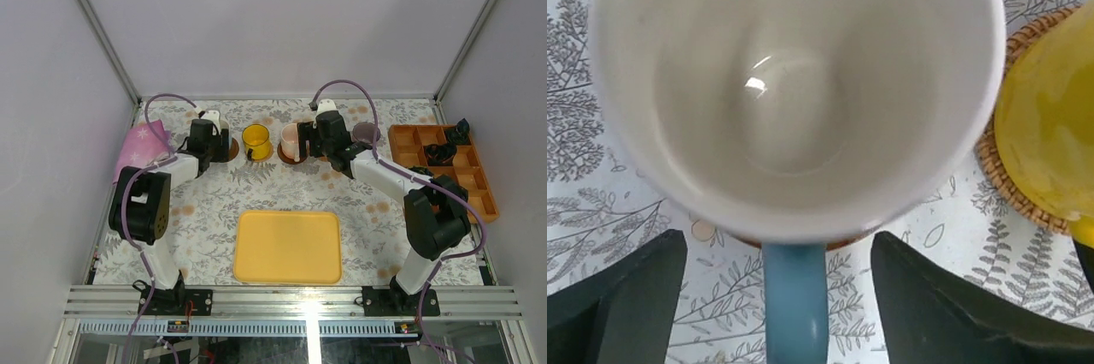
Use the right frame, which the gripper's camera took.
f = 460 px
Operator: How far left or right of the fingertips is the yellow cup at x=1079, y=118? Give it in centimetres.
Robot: right by 9 cm
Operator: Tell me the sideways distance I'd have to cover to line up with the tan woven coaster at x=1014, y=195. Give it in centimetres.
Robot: right by 10 cm
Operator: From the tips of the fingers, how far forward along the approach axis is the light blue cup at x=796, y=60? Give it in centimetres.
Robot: 5 cm
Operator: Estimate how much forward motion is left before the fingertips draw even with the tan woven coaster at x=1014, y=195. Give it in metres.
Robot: 0.04 m
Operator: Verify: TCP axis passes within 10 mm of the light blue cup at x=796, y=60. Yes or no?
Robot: no
